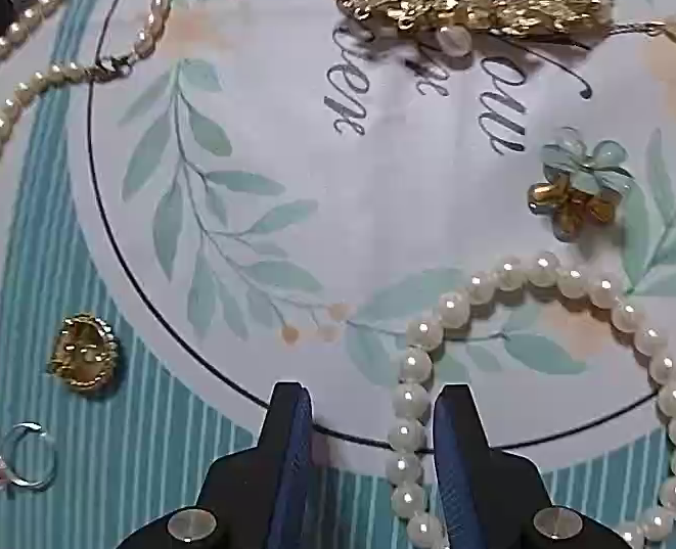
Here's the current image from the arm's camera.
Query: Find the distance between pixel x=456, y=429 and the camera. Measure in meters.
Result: 0.106 m.
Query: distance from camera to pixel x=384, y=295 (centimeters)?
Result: 13.9 cm.
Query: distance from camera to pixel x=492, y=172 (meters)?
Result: 0.139 m.
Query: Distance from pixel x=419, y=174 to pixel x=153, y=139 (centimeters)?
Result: 6.9 cm.
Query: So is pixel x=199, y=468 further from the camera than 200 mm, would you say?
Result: No.
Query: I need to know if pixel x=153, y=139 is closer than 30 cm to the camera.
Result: Yes.
